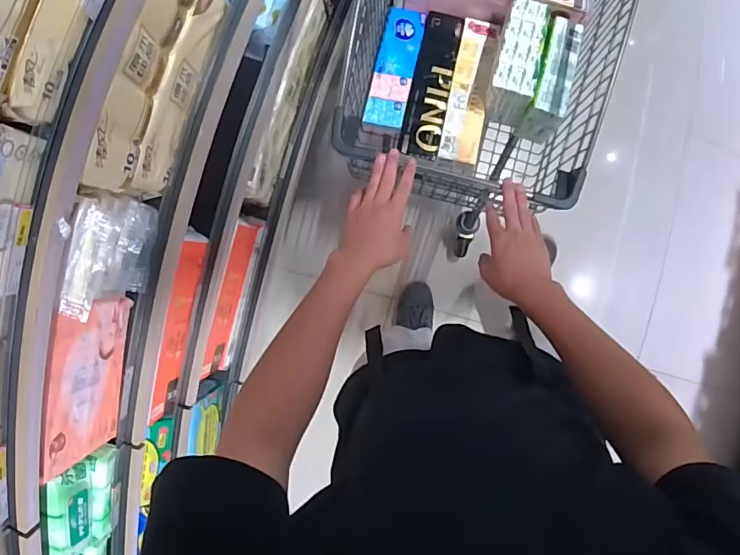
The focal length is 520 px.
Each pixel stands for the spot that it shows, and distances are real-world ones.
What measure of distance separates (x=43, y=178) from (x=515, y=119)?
772mm

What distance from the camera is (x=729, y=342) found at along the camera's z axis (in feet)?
4.52

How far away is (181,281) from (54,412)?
38.8 centimetres

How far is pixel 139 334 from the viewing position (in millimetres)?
798

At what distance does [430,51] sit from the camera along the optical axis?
929 mm

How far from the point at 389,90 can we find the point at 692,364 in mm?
1274

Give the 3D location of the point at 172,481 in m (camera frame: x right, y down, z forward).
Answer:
(-0.144, 0.144, 0.336)

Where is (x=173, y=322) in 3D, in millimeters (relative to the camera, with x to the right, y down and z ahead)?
(-379, 81, 952)

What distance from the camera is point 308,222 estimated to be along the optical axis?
144.6 centimetres

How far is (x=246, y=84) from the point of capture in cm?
100.9

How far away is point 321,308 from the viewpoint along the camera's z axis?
0.54m

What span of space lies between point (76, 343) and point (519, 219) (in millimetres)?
625

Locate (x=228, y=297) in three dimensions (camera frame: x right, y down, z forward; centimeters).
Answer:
(-33.4, 4.6, 120.3)

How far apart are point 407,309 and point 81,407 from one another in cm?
91.1

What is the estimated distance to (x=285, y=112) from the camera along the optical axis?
46.81 inches

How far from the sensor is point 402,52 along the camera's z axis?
3.021ft

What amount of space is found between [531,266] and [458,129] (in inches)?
16.01

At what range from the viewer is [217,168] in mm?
1013
